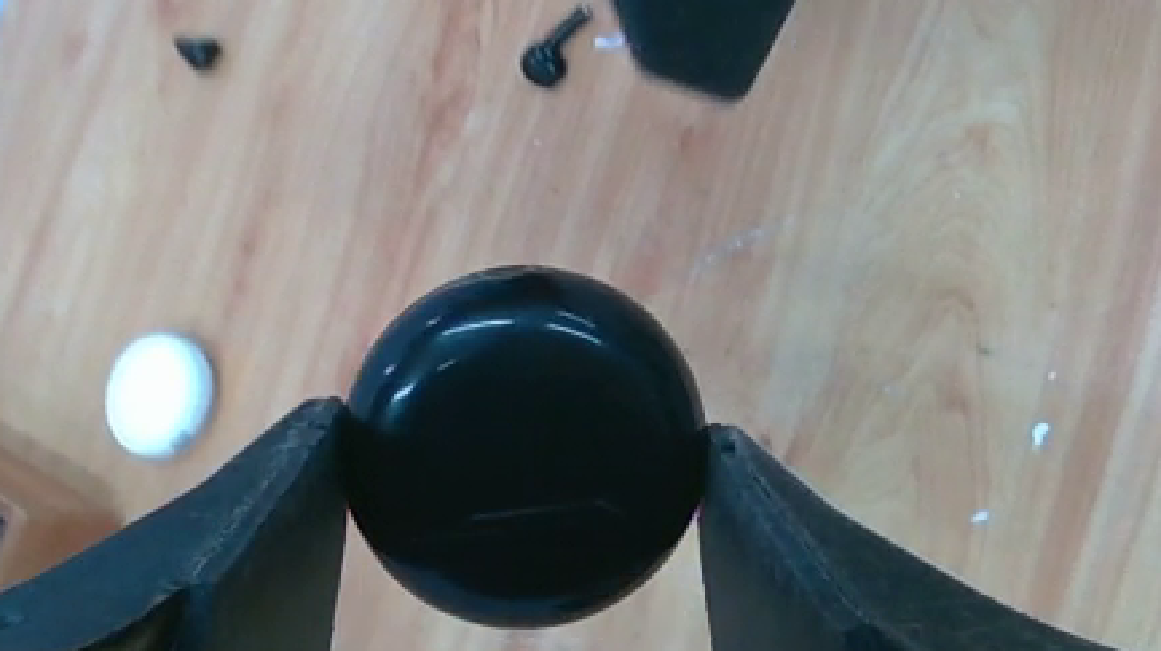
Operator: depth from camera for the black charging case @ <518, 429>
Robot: The camera is 13.2 cm from the black charging case @ <518, 429>.
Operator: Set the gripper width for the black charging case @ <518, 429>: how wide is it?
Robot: Best guess: 4.7 cm.
